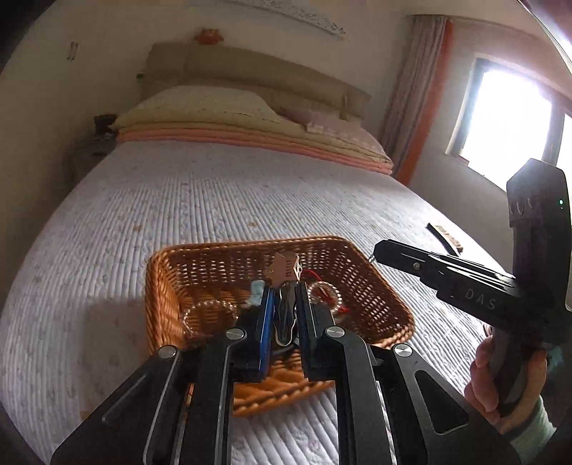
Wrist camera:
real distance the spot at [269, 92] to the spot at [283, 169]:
98 centimeters
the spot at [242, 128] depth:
97 centimeters
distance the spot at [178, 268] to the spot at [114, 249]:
15 centimeters
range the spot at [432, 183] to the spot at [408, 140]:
49 centimeters
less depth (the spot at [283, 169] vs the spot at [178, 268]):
the spot at [178, 268]
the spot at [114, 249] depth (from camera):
27 centimeters
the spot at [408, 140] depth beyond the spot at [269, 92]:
41 centimeters
